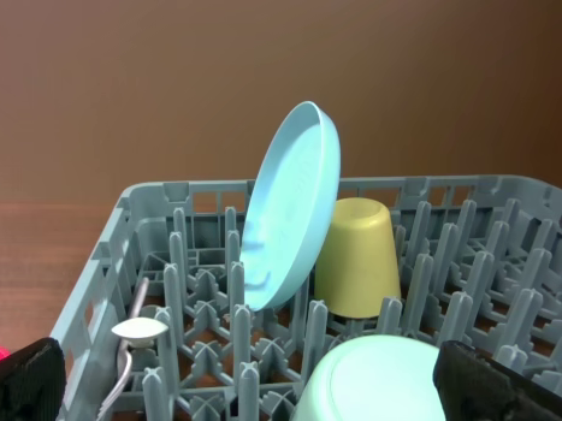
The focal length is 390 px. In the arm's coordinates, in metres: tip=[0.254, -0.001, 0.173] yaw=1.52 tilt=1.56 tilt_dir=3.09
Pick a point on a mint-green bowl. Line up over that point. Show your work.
Mint-green bowl: at (374, 385)
Where the gripper would land: below the image
Gap right in the image ≈ 0.065 m
Gap up in the image ≈ 0.073 m
Image right, in the arm's axes = (cos(yaw), sin(yaw)) = (cos(1.52), sin(1.52)) = (0.051, 0.999)
Image up, in the arm's axes = (-sin(yaw), cos(yaw)) = (-0.999, 0.051)
Move = gap right × image right + gap up × image up = 0.065 × (0.051, 0.999) + 0.073 × (-0.999, 0.051) = (-0.070, 0.069) m
Target = tip + move = (0.254, -0.001) + (-0.070, 0.069) = (0.184, 0.068) m
Distance to move = √((-0.070)² + 0.069²) = 0.098 m
Lined up already (within 0.02 m)? 0.098 ≥ 0.02, so no
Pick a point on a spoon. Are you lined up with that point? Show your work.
Spoon: at (136, 327)
Where the gripper would land: below the image
Gap right in the image ≈ -0.063 m
Gap up in the image ≈ 0.101 m
Image right, in the arm's axes = (cos(yaw), sin(yaw)) = (cos(1.52), sin(1.52)) = (0.051, 0.999)
Image up, in the arm's axes = (-sin(yaw), cos(yaw)) = (-0.999, 0.051)
Move = gap right × image right + gap up × image up = -0.063 × (0.051, 0.999) + 0.101 × (-0.999, 0.051) = (-0.104, -0.058) m
Target = tip + move = (0.254, -0.001) + (-0.104, -0.058) = (0.150, -0.059) m
Distance to move = √((-0.104)² + (-0.058)²) = 0.119 m
Lined up (within 0.02 m)? 0.119 ≥ 0.02, so no
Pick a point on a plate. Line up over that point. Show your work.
Plate: at (289, 206)
Where the gripper would land: below the image
Gap right in the image ≈ 0.039 m
Gap up in the image ≈ 0.287 m
Image right, in the arm's axes = (cos(yaw), sin(yaw)) = (cos(1.52), sin(1.52)) = (0.051, 0.999)
Image up, in the arm's axes = (-sin(yaw), cos(yaw)) = (-0.999, 0.051)
Move = gap right × image right + gap up × image up = 0.039 × (0.051, 0.999) + 0.287 × (-0.999, 0.051) = (-0.285, 0.054) m
Target = tip + move = (0.254, -0.001) + (-0.285, 0.054) = (-0.031, 0.053) m
Distance to move = √((-0.285)² + 0.054²) = 0.290 m
Lined up already (within 0.02 m)? 0.290 ≥ 0.02, so no
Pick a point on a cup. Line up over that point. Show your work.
Cup: at (358, 260)
Where the gripper would land: below the image
Gap right in the image ≈ 0.087 m
Gap up in the image ≈ 0.196 m
Image right, in the arm's axes = (cos(yaw), sin(yaw)) = (cos(1.52), sin(1.52)) = (0.051, 0.999)
Image up, in the arm's axes = (-sin(yaw), cos(yaw)) = (-0.999, 0.051)
Move = gap right × image right + gap up × image up = 0.087 × (0.051, 0.999) + 0.196 × (-0.999, 0.051) = (-0.191, 0.097) m
Target = tip + move = (0.254, -0.001) + (-0.191, 0.097) = (0.063, 0.096) m
Distance to move = √((-0.191)² + 0.097²) = 0.214 m
Lined up already (within 0.02 m)? 0.214 ≥ 0.02, so no
